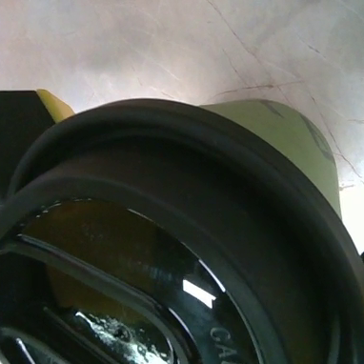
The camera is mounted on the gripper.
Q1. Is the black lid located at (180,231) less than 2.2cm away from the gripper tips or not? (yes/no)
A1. No

